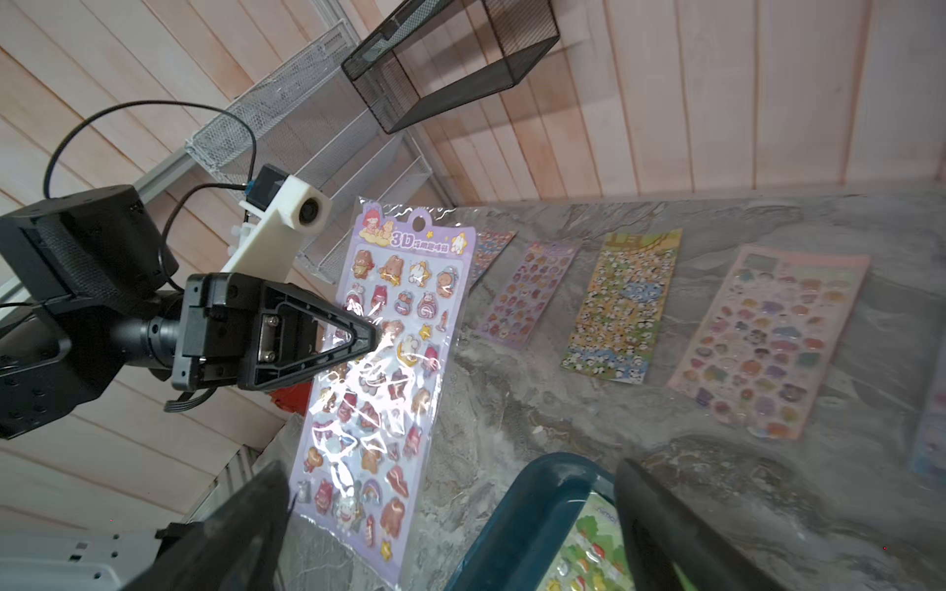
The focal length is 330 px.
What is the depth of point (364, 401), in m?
0.214
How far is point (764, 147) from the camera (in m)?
0.419
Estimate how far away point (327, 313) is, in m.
0.219
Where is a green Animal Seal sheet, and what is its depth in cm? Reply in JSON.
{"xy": [612, 341], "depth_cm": 40.5}
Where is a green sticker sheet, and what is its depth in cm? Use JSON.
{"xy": [589, 563], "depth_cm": 27.4}
